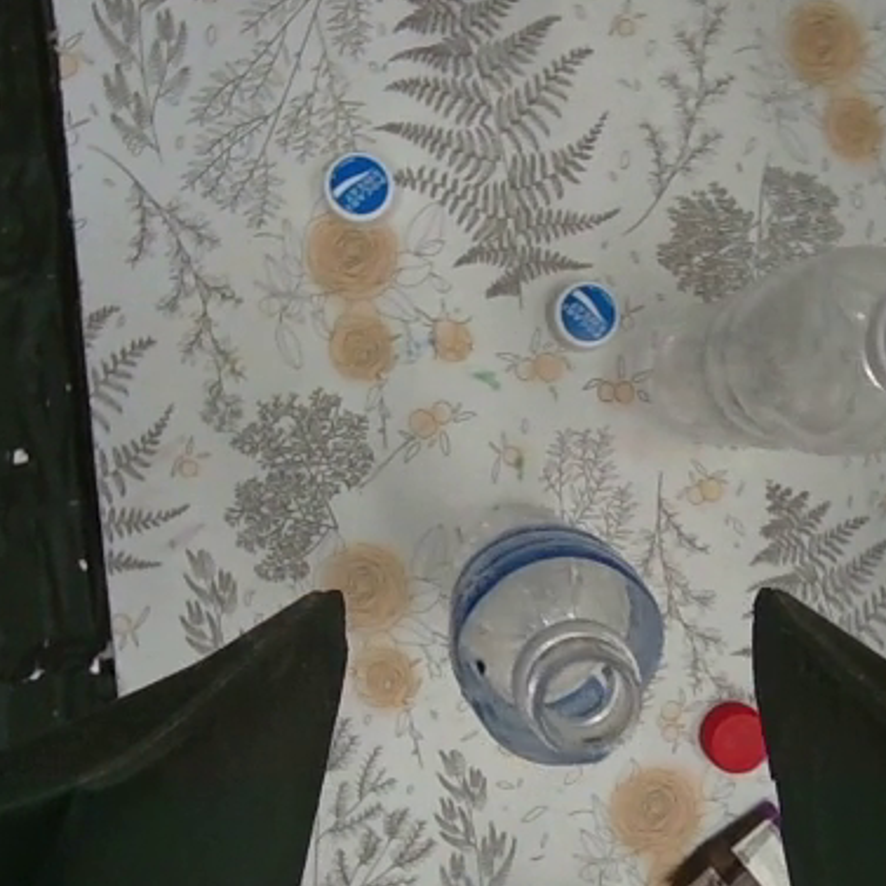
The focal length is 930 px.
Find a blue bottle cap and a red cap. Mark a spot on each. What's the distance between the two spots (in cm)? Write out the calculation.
Blue bottle cap: pixel (358, 182), depth: about 38.5 cm
Red cap: pixel (729, 729), depth: about 42.6 cm
Offset across the image: about 28.9 cm
Depth offset = 42.6 - 38.5 = 4.1 cm
Straight-line distance = sqrt(offset across the image^2 + depth offset^2) = sqrt(28.9^2 + 4.1^2) = 29.2 cm
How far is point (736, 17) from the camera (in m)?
0.42
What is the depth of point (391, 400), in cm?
40.7
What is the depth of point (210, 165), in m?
0.39
